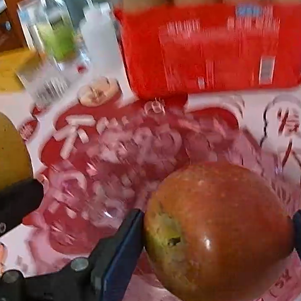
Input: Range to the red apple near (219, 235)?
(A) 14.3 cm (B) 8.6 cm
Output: (B)
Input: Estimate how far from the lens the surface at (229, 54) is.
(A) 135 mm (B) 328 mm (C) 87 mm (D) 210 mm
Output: (B)
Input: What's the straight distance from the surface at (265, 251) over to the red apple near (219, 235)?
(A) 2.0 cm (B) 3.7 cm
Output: (A)
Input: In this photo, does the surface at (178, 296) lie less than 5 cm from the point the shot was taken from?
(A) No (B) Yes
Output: (A)
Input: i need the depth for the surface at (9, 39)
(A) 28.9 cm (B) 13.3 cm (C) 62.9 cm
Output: (C)
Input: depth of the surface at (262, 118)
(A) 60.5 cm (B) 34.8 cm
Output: (B)
